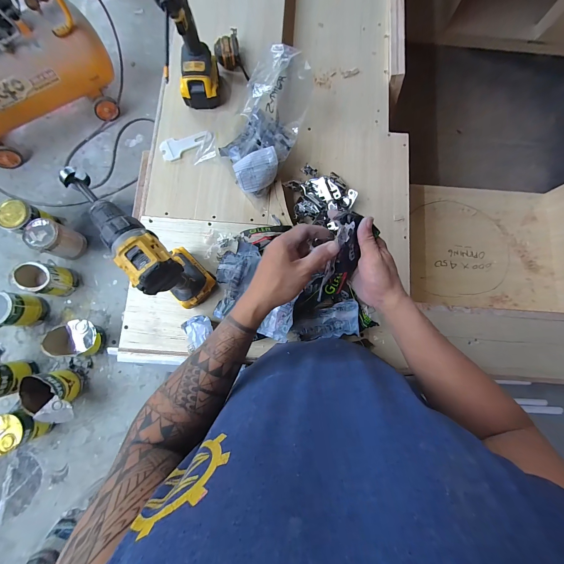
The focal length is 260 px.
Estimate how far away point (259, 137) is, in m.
0.55
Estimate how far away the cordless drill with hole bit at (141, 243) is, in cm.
42.8
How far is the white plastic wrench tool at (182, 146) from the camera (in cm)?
61.3
